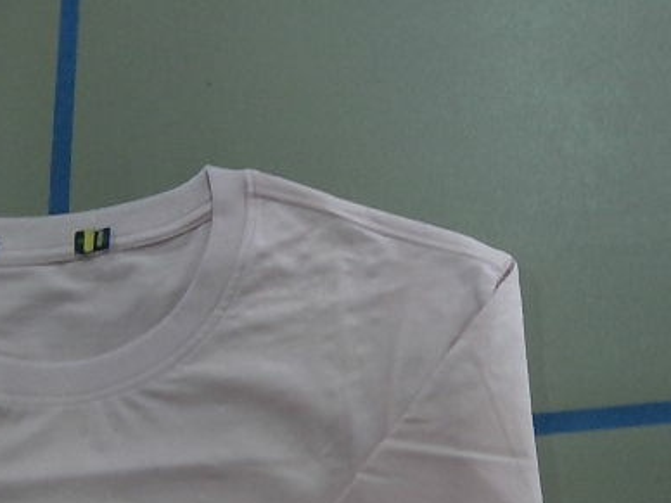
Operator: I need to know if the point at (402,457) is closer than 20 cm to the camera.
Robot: No.
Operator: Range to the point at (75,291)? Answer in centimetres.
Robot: It's 39.2 cm away.
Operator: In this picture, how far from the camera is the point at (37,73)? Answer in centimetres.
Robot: About 43.9 cm.
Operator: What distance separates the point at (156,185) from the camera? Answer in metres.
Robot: 0.409 m.
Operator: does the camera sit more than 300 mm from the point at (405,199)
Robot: Yes.
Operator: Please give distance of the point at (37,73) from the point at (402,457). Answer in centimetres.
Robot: I'd say 27.4 cm.
